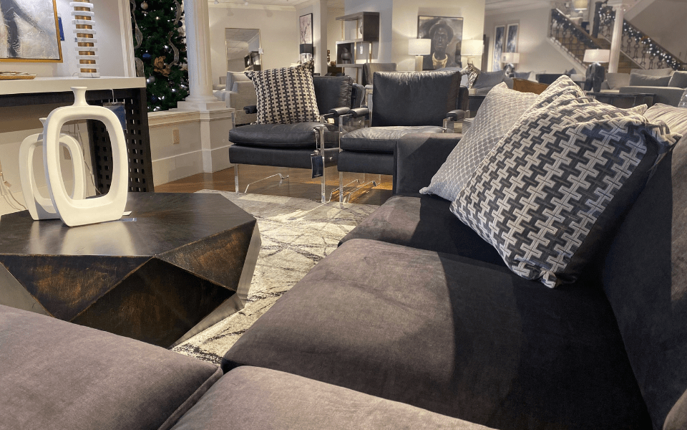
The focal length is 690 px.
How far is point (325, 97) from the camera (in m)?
4.886
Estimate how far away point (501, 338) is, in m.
1.615
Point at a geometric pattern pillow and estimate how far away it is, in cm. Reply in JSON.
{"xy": [560, 184], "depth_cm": 186.5}
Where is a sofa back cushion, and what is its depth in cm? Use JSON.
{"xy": [413, 97], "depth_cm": 451.2}
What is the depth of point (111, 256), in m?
2.162
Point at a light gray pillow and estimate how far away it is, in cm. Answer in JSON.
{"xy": [479, 140], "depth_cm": 247.2}
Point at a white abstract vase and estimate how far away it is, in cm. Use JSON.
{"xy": [53, 170], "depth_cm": 238.9}
